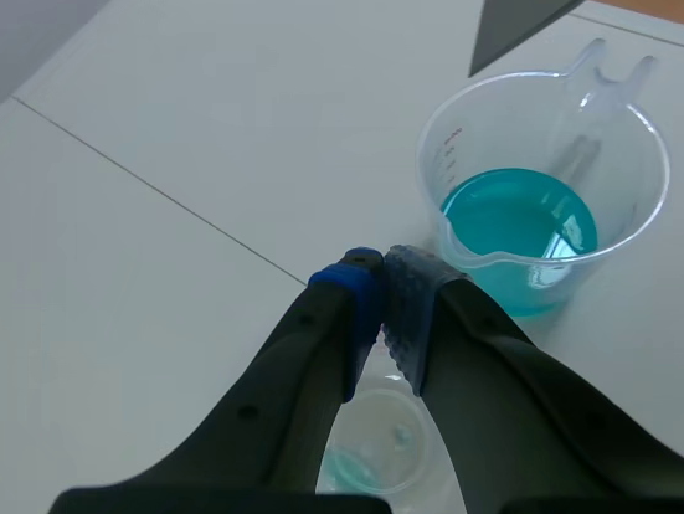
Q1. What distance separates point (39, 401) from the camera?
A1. It's about 28.6 centimetres away.

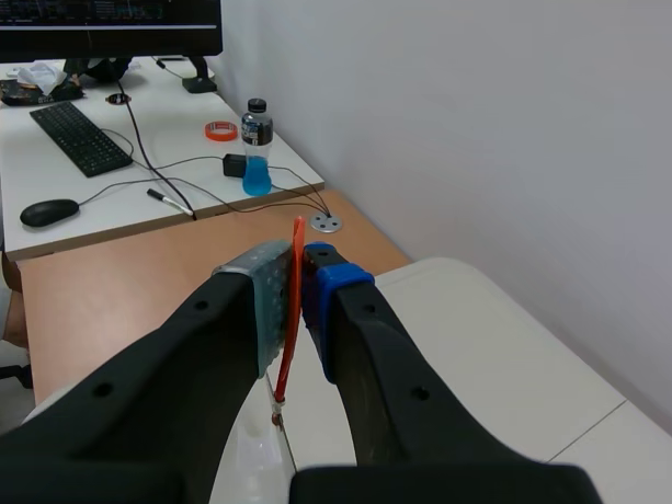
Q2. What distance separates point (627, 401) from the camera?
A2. It's about 45.1 centimetres away.

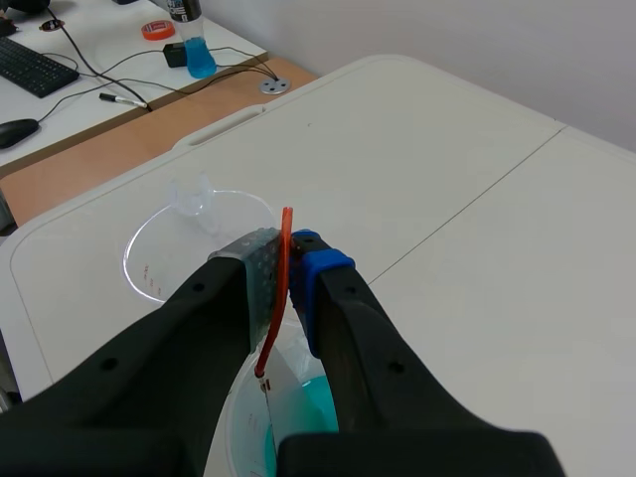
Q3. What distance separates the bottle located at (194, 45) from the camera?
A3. It's about 90.4 centimetres away.

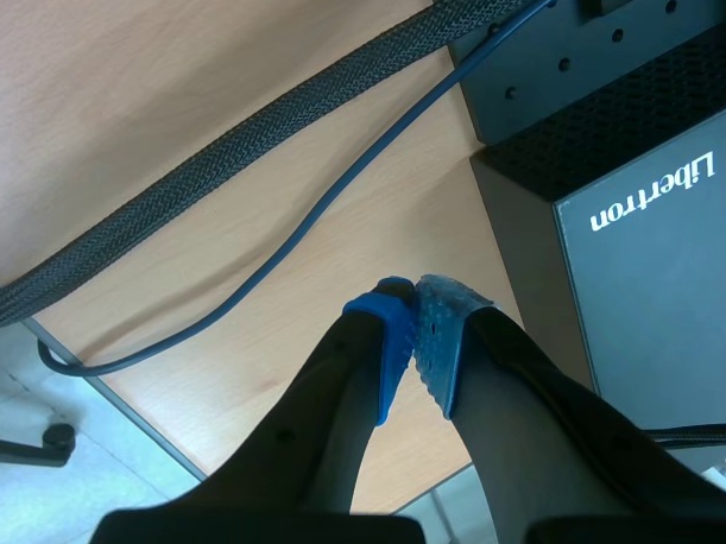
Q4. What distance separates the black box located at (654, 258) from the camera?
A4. It's about 20.6 centimetres away.

